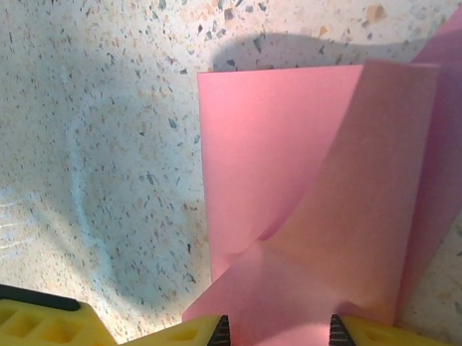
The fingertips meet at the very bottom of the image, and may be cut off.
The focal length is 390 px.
Query: Along the approach axis only, how far from the fingertips to the paper seen at (336, 196)?
Result: around 7 mm
Query: The paper seen at (336, 196): lateral and vertical shift needed to align the TCP?
Result: right 12 mm, then up 34 mm
